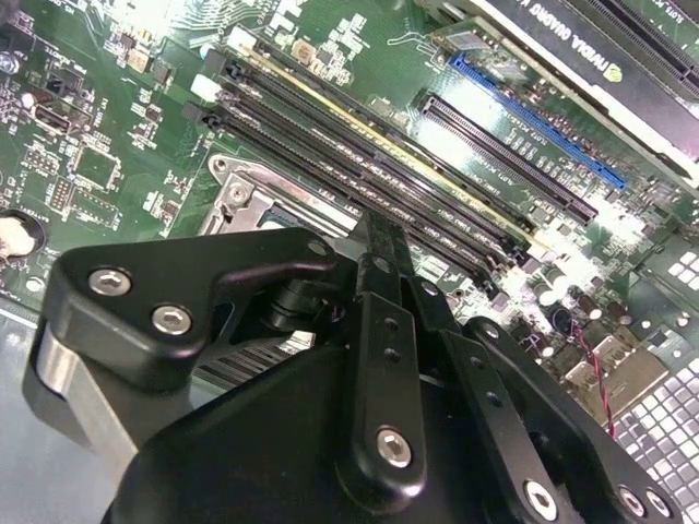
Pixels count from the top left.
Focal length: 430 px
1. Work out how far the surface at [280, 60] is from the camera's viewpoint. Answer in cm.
Looks like 16.5 cm.
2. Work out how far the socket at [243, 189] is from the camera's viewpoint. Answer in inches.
I'd say 7.3 in.
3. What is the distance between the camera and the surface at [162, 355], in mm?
Looks like 66 mm.
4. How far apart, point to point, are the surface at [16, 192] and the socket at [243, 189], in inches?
~4.1 in
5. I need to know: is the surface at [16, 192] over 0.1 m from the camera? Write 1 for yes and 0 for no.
1
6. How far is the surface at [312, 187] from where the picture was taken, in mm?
Roughly 190 mm from the viewpoint.
